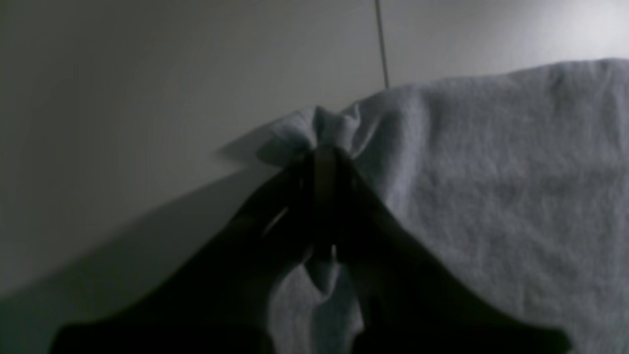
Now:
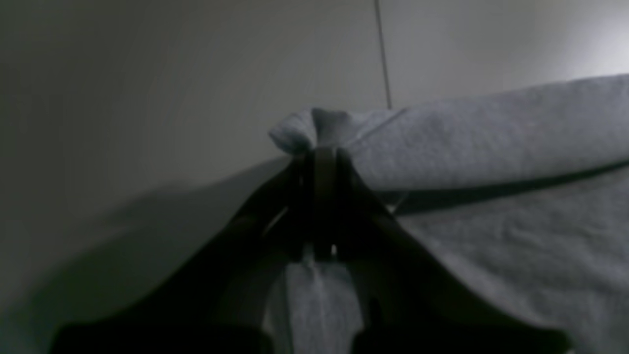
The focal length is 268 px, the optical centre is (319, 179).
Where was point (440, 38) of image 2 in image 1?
[457, 55]
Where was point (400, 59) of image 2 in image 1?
[405, 90]
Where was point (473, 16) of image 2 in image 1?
[501, 22]
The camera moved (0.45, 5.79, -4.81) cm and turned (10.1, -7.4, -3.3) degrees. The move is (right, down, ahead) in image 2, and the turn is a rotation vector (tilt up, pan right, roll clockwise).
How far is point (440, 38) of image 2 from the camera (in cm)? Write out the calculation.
In image 1: (457, 55)
Lens distortion: small
Corrected for the turn = (457, 55) rotated by (-10.1, 7.4, 3.3) degrees = (499, 110)
Shift in y = 110 - 38 = 72 px
Pixels from centre = 110 - 179 = -69 px
Depth = (focal length * move down - pixels from centre * move ahead) / shift = (268 * 5.79 - (-69) * (-4.81)) / 72 = (1551.72 - 331.89) / 72 = 1219.83 / 72 = 16.9 cm
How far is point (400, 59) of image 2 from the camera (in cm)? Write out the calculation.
In image 1: (405, 90)
Lens distortion: small
Corrected for the turn = (405, 90) rotated by (-10.1, 7.4, 3.3) degrees = (444, 143)
Shift in y = 143 - 59 = 84 px
Pixels from centre = 143 - 179 = -36 px
Depth = (focal length * move down - pixels from centre * move ahead) / shift = (268 * 5.79 - (-36) * (-4.81)) / 84 = (1551.72 - 173.16) / 84 = 1378.56 / 84 = 16.4 cm
